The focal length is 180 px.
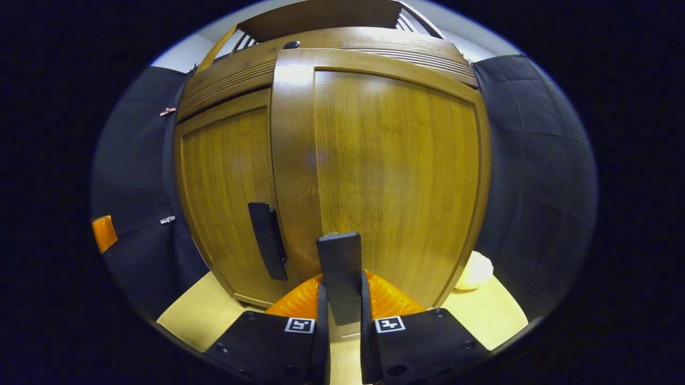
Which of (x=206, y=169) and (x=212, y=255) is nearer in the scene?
(x=206, y=169)

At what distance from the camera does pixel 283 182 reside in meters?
0.120

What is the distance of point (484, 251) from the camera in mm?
754

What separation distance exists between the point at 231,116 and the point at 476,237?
43.6 cm

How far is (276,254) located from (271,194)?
9.2cm

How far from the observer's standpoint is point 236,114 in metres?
0.177

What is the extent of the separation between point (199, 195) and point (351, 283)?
285mm

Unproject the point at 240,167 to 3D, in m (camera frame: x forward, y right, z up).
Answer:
(0.202, -0.142, 0.047)

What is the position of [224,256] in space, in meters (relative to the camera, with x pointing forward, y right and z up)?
(0.259, -0.236, -0.135)

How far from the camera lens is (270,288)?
27.9 cm

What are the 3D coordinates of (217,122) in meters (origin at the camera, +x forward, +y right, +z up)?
(0.181, -0.191, 0.127)

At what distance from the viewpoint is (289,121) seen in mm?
110

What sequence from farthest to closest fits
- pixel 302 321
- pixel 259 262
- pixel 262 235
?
1. pixel 259 262
2. pixel 262 235
3. pixel 302 321

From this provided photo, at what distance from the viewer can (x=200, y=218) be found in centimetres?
23.1

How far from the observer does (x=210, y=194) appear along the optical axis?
0.216m

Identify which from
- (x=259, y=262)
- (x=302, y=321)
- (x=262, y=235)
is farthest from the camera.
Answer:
(x=259, y=262)

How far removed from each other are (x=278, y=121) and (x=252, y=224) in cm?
14.6

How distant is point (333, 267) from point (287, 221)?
0.054 meters

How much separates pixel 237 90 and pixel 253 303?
52.4 cm

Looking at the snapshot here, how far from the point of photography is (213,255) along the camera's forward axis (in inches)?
10.24

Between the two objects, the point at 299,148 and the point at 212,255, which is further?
the point at 212,255

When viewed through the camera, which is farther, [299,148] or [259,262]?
[259,262]

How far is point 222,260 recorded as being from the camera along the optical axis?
263 mm
